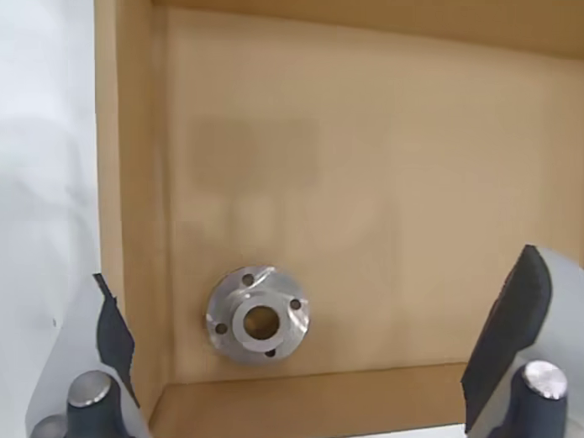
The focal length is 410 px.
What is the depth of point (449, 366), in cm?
25.0
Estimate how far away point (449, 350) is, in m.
0.256
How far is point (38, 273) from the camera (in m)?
0.209
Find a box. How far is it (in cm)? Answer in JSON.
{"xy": [398, 39], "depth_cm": 23.9}
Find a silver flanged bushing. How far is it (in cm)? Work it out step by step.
Location: (256, 313)
Edge pixels: (206, 314), (308, 314)
Apparent size = 308 − 206 = 102 px
Physical size ≈ 5.5 cm
Depth = focal length × physical size ÷ apparent size = 410 × 5.5 ÷ 102 = 22.1 cm
